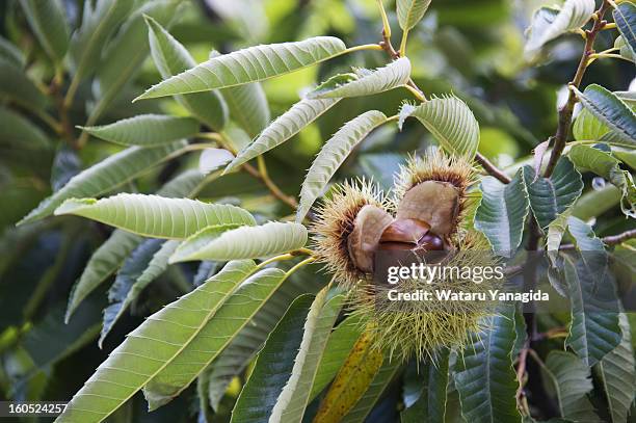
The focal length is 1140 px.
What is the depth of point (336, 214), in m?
0.577
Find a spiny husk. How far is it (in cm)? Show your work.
Location: (428, 315)
Endpoints: (373, 338), (497, 263)
Span in pixels = √((497 - 373)² + (338 - 263)²) = 145 px
Physical span ≈ 7.1 cm
Depth = focal length × physical span / span in pixels = 1140 × 7.1 / 145 = 55.8 cm
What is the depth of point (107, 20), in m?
0.815
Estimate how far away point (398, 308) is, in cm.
55.3
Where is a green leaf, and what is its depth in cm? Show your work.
Location: (249, 65)
Endpoints: (137, 99), (343, 43)
Span in pixels = √((343 - 137)² + (99 - 43)²) = 213 px
Physical span ≈ 10.4 cm
Depth = focal length × physical span / span in pixels = 1140 × 10.4 / 213 = 55.7 cm
